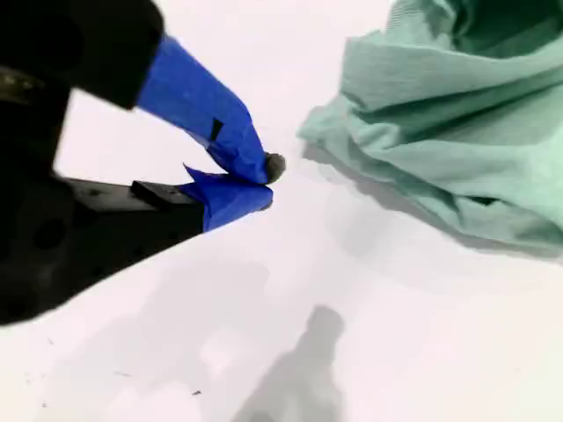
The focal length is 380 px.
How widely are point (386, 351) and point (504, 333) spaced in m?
0.038

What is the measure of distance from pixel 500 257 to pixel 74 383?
224 millimetres

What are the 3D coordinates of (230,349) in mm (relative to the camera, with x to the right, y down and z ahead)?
(-31, 71, 170)

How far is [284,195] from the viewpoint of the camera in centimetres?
20.3

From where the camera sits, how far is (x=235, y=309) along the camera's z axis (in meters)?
0.180

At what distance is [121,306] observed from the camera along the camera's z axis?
0.736 ft

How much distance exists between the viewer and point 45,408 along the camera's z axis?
0.212m

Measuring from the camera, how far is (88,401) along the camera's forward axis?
198 mm

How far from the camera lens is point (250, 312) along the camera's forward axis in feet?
0.572

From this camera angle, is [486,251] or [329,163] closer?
[486,251]

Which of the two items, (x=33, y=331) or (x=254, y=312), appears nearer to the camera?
(x=254, y=312)

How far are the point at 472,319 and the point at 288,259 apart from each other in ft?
0.271

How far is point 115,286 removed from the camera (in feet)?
0.774

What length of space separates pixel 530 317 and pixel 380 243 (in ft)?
0.188

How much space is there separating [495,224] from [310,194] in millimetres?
88

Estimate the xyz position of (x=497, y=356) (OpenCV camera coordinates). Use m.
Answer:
(0.059, 0.051, 0.117)

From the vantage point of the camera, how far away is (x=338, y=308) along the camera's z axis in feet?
0.501

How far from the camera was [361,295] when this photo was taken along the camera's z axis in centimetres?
15.0

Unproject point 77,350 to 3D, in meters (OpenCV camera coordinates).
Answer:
(-0.128, 0.093, 0.224)

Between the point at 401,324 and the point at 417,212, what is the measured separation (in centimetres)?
5.0

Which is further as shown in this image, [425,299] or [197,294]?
[197,294]
